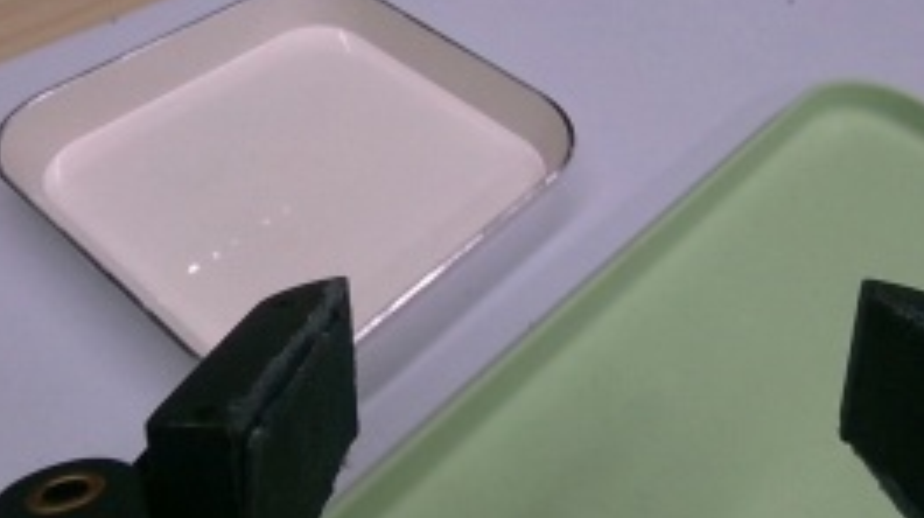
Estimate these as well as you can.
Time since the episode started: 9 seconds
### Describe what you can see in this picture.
A whitish dish with a dark rim and a green tray sit on a pale surface, with two black gripper fingers in the foreground.

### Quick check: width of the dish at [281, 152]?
14.9 cm

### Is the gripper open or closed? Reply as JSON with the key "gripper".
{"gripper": "open"}

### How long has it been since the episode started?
It has been 9 seconds since the episode started.

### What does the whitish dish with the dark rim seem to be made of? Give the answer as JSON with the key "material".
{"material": "enamelled metal"}

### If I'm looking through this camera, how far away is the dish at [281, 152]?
27.6 cm

